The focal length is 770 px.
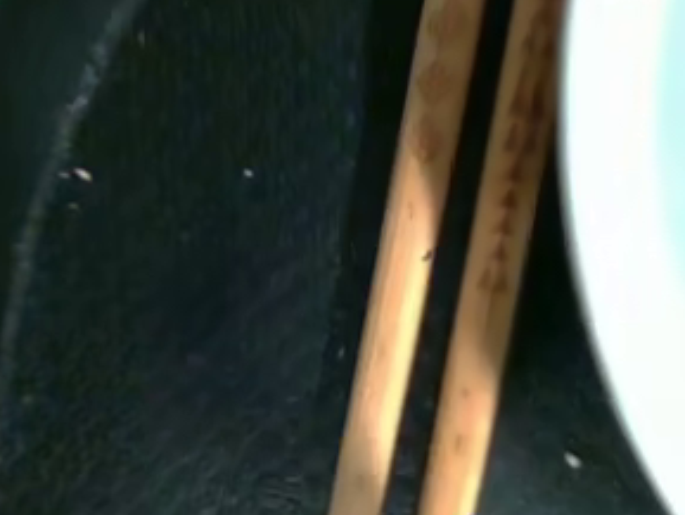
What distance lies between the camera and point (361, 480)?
0.117 m

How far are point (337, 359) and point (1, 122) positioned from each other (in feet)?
0.201

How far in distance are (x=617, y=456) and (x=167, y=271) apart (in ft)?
0.242

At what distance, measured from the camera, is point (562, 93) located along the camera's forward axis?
0.293 ft

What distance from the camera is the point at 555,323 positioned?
11.4 cm

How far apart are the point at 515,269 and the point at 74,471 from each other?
0.079 m

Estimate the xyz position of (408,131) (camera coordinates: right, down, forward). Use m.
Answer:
(0.009, -0.017, 0.109)

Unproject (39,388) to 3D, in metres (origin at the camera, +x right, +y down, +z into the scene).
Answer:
(-0.050, 0.022, 0.124)

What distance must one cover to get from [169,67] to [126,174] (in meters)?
0.017

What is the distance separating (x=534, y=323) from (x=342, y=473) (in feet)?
0.121

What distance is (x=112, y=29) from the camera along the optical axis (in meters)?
0.113

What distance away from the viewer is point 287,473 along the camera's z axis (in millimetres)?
121

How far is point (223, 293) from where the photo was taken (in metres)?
0.119

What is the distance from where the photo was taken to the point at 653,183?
0.330ft

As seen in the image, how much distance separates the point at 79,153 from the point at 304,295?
0.041 meters

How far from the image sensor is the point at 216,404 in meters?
0.121

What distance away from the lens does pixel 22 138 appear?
11.4 cm

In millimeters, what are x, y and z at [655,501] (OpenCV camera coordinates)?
(47, 37, 116)

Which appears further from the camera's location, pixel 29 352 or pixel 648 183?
pixel 29 352

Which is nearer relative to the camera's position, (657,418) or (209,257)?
(657,418)
